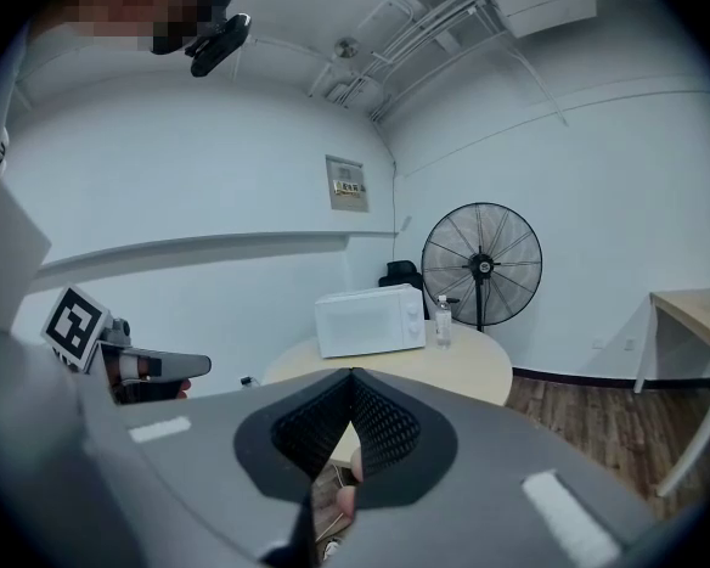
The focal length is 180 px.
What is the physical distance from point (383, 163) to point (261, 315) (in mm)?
2049

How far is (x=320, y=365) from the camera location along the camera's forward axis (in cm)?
73.0

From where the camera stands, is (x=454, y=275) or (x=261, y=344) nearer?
(x=454, y=275)

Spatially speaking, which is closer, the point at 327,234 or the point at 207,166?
the point at 207,166

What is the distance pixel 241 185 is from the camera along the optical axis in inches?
43.17

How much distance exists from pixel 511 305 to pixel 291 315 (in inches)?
62.94

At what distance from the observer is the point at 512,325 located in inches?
48.74

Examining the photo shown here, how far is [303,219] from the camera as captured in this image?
4.525ft

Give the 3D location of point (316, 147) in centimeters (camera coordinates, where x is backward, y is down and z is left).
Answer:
(-143.3, -124.9, 35.1)

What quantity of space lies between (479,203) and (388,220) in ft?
3.51

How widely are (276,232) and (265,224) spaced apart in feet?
0.34

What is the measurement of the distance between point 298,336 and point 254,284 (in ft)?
1.82

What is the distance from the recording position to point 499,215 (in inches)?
36.30

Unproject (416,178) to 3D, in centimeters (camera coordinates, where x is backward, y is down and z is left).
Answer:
(-177.1, -114.7, -66.7)

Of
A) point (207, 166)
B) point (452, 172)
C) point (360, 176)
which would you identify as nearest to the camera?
point (207, 166)

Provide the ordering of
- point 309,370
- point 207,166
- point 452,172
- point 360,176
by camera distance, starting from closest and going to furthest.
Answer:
1. point 309,370
2. point 207,166
3. point 452,172
4. point 360,176

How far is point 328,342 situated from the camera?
76.0 cm

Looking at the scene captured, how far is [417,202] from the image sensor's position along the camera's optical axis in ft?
5.94

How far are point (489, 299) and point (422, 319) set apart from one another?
708mm

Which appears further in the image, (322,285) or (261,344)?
(322,285)

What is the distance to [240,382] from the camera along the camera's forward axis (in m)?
1.19

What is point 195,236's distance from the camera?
939 mm

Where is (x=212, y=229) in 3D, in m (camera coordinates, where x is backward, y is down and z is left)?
(-1.000, -0.358, 0.939)
